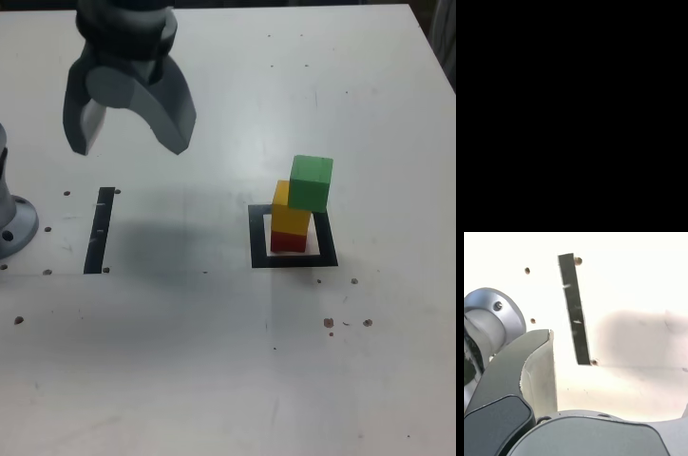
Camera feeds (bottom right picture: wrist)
Roughly how long would you say the straight thin black strip at x=573, y=310 is, in centimetres? Return JSON.
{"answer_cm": 15.0}
Measure the width of the straight thin black strip at x=573, y=310 from the image. In centimetres, please. Return JSON.
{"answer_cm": 1.7}
At what distance from the camera does the straight thin black strip at x=573, y=310 appear, in centimetres? Return JSON.
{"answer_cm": 25.1}
